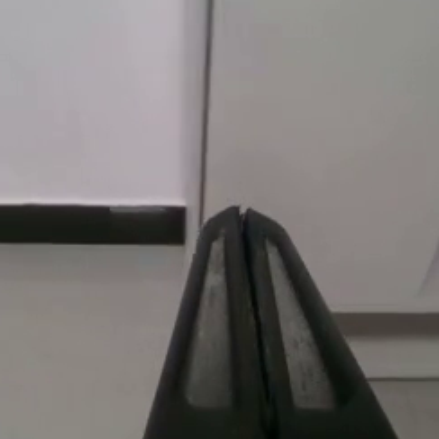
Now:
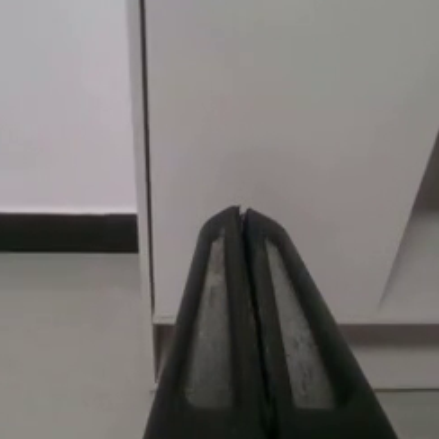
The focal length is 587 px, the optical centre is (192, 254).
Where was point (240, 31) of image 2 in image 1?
[302, 23]
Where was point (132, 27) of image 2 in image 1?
[199, 18]
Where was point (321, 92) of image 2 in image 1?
[376, 83]
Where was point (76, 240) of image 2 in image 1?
[110, 231]
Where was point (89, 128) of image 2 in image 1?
[127, 121]
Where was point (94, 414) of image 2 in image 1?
[134, 401]
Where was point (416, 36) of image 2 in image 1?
out of view
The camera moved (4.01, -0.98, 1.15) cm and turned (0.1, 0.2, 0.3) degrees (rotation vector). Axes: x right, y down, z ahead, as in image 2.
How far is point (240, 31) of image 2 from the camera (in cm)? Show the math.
Match in image 1: (302, 23)
Lens distortion: small
Corrected for the turn = (302, 23) rotated by (-0.1, -0.2, -0.3) degrees = (299, 24)
Parallax in x = 299 - 240 = 59 px
Pixels from centre = 299 - 192 = 107 px
Depth = (focal length * move right - pixels from centre * move ahead) / parallax = (587 * 4.01 - 107 * 1.15) / 59 = (2353.87 - 123.05) / 59 = 2230.82 / 59 = 37.8 cm
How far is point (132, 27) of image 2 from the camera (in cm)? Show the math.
Match in image 1: (199, 18)
Lens distortion: small
Corrected for the turn = (199, 18) rotated by (-0.1, -0.2, -0.3) degrees = (196, 19)
Parallax in x = 196 - 132 = 64 px
Pixels from centre = 196 - 192 = 4 px
Depth = (focal length * move right - pixels from centre * move ahead) / parallax = (587 * 4.01 - 4 * 1.15) / 64 = (2353.87 - 4.6) / 64 = 2349.27 / 64 = 36.7 cm
